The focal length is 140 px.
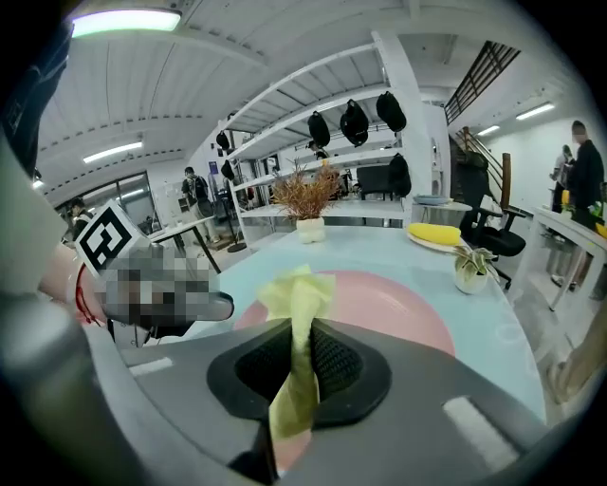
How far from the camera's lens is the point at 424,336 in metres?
0.112

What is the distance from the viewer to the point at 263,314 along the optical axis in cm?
19.5

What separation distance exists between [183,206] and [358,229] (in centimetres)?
421.5

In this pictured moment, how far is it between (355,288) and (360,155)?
962 millimetres

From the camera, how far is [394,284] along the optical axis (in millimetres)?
190

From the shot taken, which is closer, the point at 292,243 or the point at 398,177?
the point at 292,243

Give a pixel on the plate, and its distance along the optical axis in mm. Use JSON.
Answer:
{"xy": [393, 305], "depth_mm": 172}

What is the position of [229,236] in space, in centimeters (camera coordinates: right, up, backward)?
(-161.9, 18.9, -292.7)

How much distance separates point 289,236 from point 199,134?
3908mm

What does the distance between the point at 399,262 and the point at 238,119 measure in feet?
6.685

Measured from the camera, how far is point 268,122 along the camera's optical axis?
5.185ft

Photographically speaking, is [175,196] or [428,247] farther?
[175,196]

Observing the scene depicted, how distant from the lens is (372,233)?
467 millimetres

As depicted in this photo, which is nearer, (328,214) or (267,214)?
(328,214)

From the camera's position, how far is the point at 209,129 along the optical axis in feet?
7.568

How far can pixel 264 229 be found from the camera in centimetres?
255.2

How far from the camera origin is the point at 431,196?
2.431 feet

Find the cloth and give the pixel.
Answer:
(296, 308)

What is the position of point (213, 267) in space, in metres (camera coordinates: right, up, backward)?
(-1.030, -0.251, -1.491)
